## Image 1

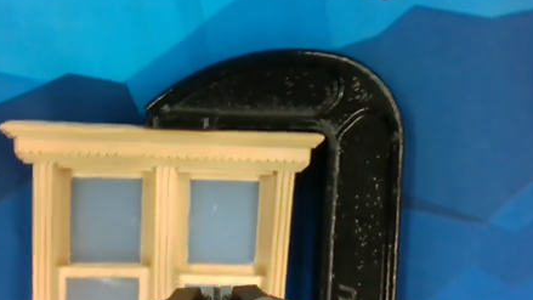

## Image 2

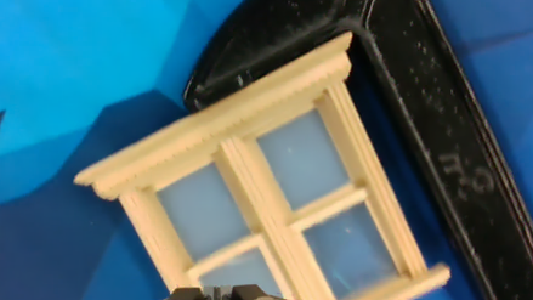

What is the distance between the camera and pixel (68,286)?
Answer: Approximately 31.2 centimeters.
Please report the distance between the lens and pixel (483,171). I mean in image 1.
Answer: Looks like 31.8 centimeters.
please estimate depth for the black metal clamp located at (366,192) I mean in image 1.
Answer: Close to 30.1 centimeters.
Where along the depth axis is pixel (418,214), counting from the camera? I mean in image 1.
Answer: 31.6 centimeters from the camera.
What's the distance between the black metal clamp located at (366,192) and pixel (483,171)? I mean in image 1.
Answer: I'd say 7.0 centimeters.
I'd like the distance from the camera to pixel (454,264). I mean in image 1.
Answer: Its depth is about 32.2 centimeters.
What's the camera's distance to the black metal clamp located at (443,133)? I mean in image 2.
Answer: About 30.5 centimeters from the camera.
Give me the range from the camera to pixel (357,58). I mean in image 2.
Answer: About 29.9 centimeters from the camera.
